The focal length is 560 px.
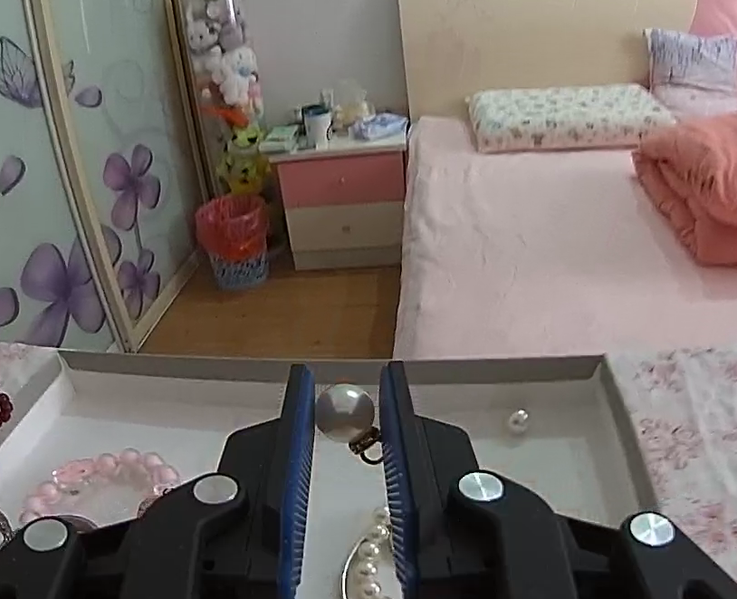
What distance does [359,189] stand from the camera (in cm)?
188.3

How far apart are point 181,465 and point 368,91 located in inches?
78.45

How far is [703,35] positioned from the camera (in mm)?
1687

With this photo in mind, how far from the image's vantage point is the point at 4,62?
43.05 inches

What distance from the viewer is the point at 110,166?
1580 mm

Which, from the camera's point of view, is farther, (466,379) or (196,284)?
(196,284)

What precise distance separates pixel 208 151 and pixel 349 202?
0.678 m

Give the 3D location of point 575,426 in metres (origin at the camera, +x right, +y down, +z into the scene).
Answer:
(0.107, 0.067, 0.272)

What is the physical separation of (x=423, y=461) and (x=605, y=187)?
141.4 centimetres

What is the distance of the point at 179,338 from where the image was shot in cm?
176.6

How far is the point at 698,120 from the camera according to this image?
3.586 feet

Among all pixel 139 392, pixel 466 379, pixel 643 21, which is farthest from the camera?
pixel 643 21

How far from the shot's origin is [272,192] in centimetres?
206.6

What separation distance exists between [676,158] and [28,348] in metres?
1.219

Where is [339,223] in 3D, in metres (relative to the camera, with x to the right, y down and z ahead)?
(-0.100, -0.267, 1.956)

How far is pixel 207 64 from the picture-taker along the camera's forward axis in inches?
73.31

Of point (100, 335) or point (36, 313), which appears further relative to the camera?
point (100, 335)
